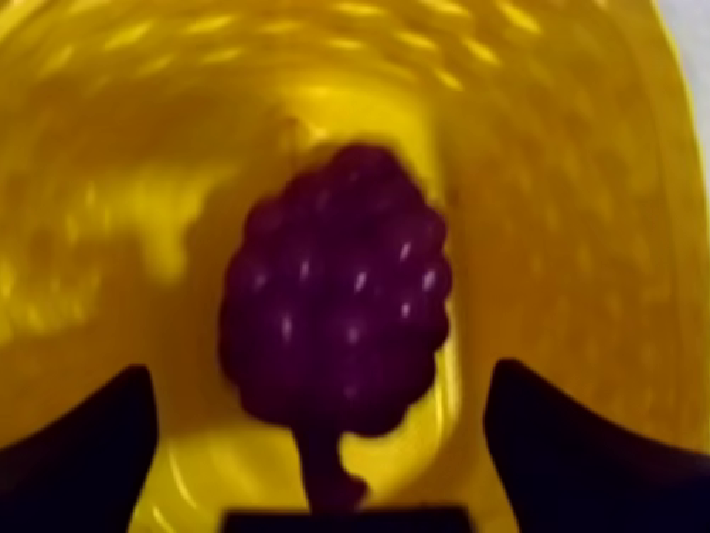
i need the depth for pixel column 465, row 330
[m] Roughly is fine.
0.22
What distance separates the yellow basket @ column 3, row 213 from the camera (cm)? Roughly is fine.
13
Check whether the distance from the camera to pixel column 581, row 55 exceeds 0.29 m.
No.
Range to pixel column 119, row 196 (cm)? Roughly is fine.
20
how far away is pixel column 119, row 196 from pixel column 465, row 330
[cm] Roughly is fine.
15
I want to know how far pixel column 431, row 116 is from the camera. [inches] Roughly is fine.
8
